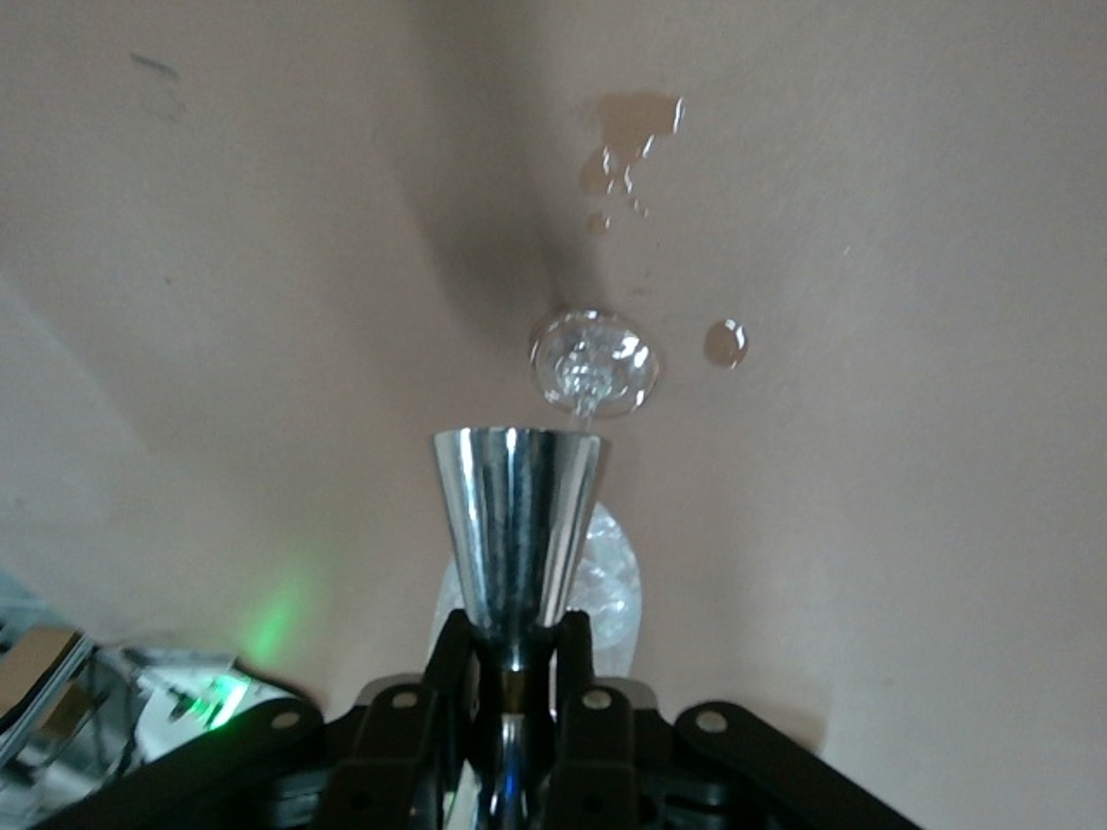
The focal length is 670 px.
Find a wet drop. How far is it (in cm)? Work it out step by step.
Position in the image: (723, 344)
Opposite edges: (704, 343), (748, 343)
Size in the image = 748 − 704 = 44 px
Real size ≈ 2.1 cm
Depth = focal length × real size ÷ size in the image = 670 × 2.1 ÷ 44 = 32.0 cm
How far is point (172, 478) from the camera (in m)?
0.50
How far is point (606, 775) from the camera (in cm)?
9.1
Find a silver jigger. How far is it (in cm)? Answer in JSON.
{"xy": [516, 485], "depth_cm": 13.4}
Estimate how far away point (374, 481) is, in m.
0.46
